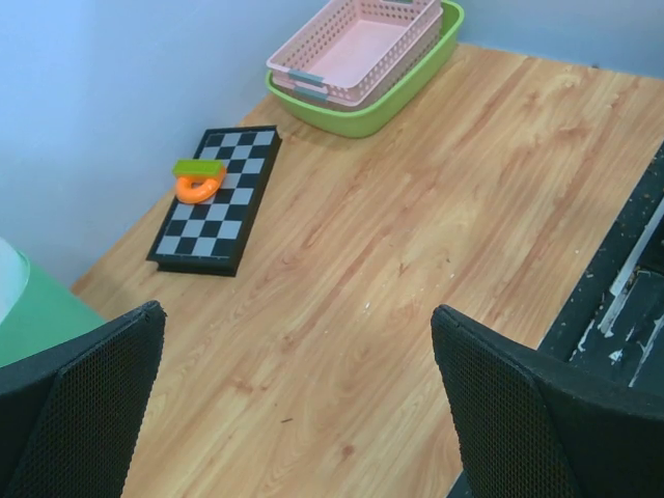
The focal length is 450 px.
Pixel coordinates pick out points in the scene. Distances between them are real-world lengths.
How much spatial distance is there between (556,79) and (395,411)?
638 millimetres

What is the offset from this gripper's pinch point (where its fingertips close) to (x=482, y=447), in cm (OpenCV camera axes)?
(4.8, 2.7, -4.0)

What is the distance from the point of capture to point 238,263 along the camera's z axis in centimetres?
73.1

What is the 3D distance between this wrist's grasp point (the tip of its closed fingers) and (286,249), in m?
0.589

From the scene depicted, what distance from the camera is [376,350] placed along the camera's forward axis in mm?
608

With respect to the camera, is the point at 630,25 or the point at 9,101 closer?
the point at 9,101

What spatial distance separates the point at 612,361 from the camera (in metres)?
0.539

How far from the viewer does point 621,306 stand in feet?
1.876

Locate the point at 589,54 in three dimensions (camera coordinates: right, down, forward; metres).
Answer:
(0.470, -0.356, 0.855)

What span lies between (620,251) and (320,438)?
46.1 centimetres

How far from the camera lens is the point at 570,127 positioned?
74.4 cm

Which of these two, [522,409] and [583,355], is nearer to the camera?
[522,409]

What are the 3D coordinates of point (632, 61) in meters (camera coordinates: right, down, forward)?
(0.523, -0.328, 0.822)

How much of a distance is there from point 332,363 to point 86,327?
0.328m

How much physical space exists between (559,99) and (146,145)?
73.0 cm

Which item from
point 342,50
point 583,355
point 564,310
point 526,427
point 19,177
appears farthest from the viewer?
point 342,50

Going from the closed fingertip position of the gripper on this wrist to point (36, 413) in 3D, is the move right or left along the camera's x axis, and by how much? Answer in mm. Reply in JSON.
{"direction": "left", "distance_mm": 39}

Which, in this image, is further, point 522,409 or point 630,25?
point 630,25

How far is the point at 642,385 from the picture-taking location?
517 millimetres

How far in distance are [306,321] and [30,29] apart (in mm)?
568

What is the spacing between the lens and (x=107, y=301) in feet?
2.484

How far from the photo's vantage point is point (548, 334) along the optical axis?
0.574 meters

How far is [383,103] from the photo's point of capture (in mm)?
775

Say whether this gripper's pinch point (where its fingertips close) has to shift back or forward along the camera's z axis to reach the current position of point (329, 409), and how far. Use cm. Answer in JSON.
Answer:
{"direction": "forward", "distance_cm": 42.7}

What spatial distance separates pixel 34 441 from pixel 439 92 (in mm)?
887

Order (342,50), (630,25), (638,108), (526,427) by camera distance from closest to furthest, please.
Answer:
(526,427) < (638,108) < (630,25) < (342,50)

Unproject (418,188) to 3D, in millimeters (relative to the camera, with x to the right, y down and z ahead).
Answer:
(139, -99, 745)
